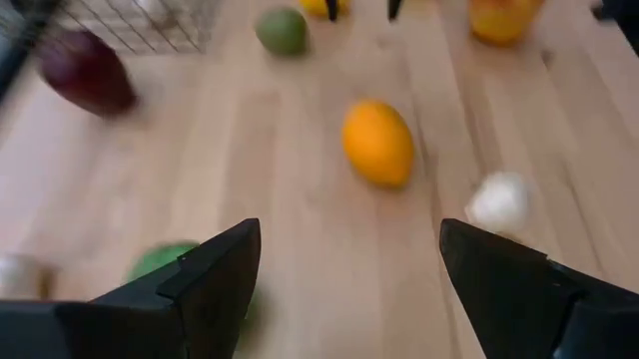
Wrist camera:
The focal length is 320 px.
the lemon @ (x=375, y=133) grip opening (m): 0.057
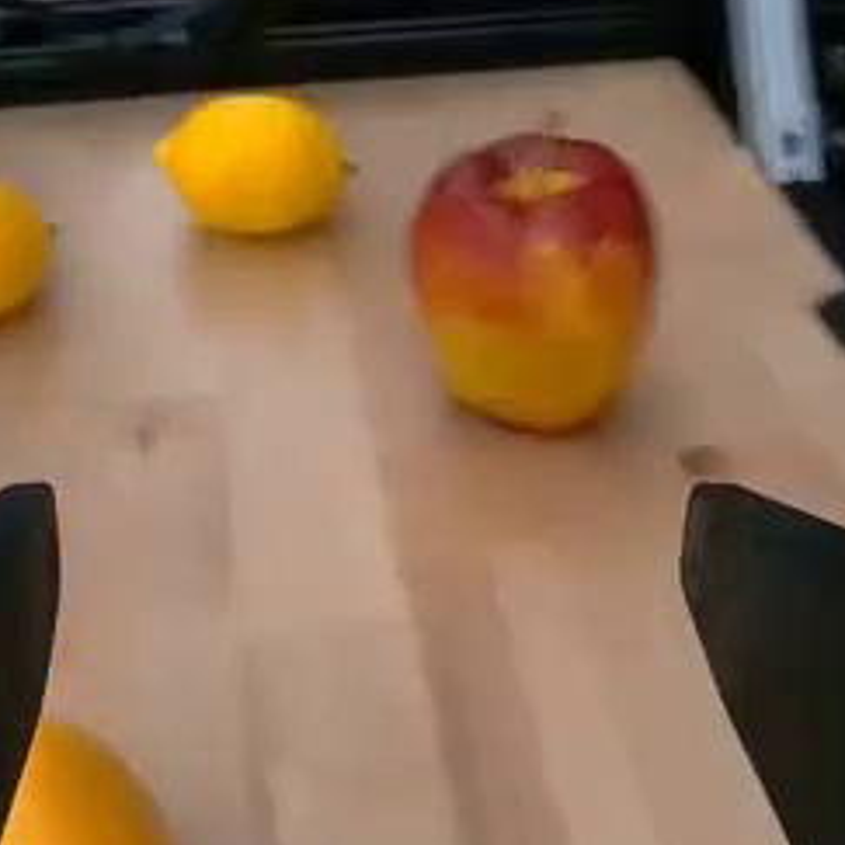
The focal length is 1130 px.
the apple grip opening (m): 0.068
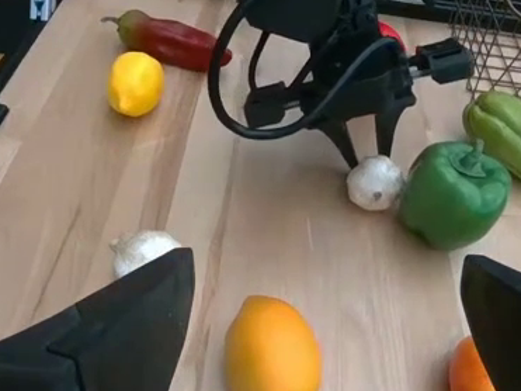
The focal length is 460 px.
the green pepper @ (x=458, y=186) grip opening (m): 0.072
